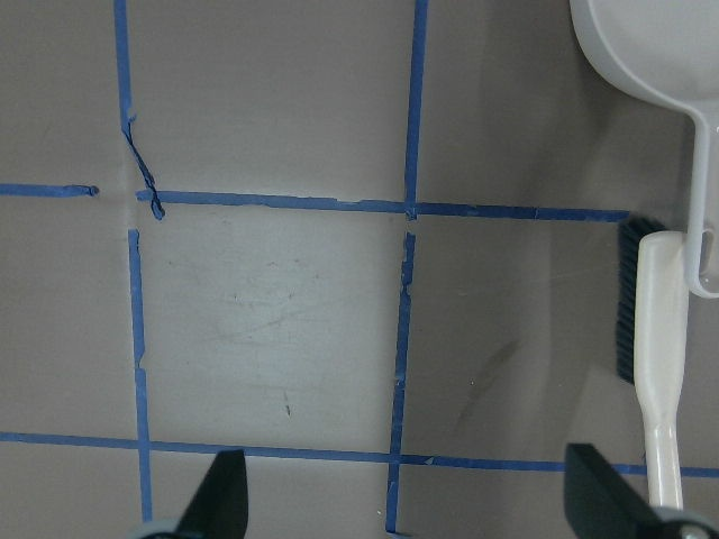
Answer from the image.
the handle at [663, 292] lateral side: Right
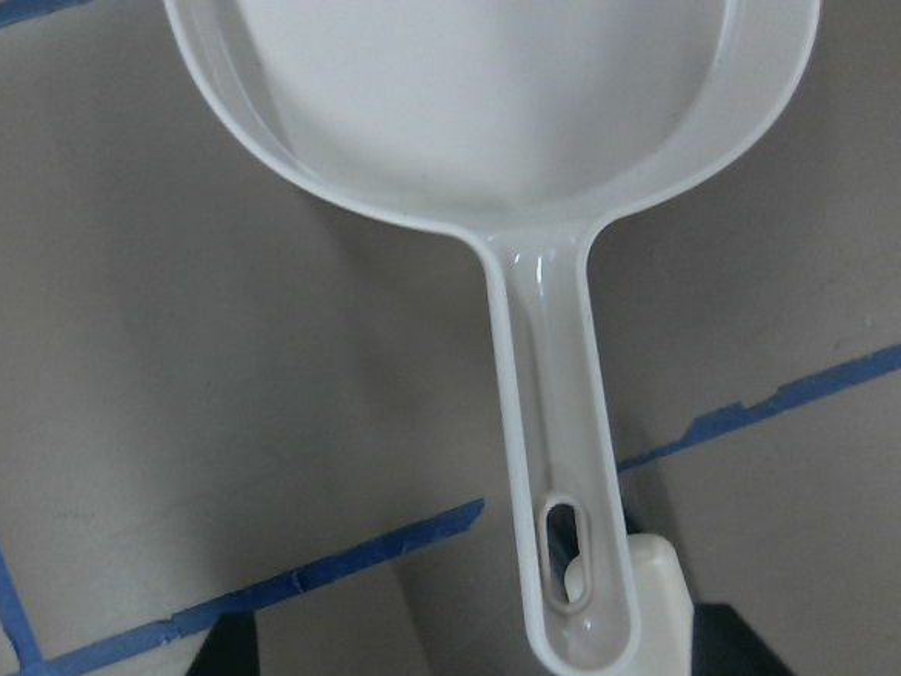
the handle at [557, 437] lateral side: Right
